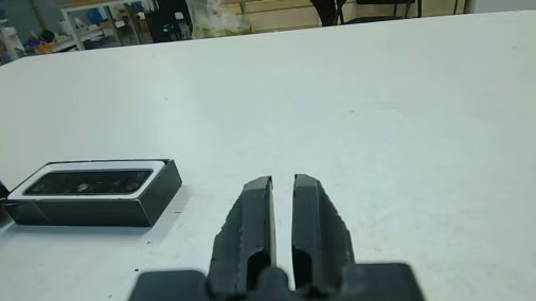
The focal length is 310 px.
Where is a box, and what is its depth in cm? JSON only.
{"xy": [95, 202], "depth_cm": 20.3}
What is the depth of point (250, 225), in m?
0.09
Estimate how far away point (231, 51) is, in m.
0.56
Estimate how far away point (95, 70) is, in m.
0.58
